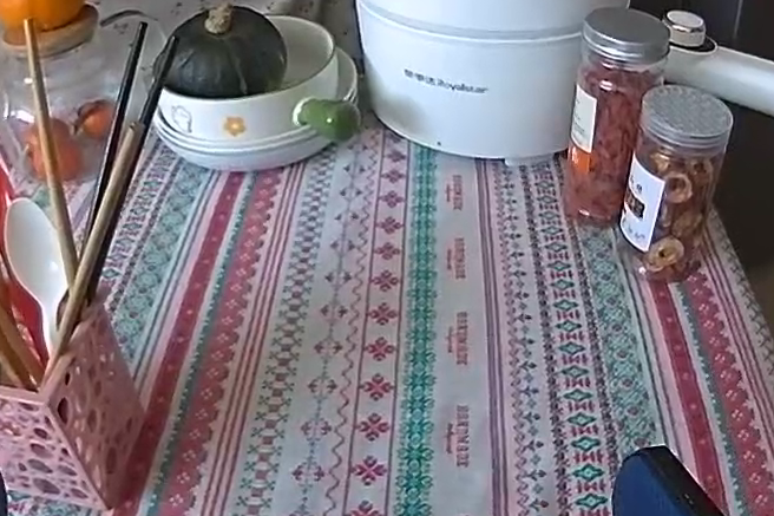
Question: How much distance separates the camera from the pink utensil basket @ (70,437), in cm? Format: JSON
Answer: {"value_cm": 32.2}

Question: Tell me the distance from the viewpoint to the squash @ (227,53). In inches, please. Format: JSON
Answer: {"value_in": 21.1}

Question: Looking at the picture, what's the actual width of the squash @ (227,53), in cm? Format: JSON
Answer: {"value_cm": 9.0}

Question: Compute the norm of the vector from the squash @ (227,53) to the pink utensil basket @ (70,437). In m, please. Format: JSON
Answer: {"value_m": 0.323}

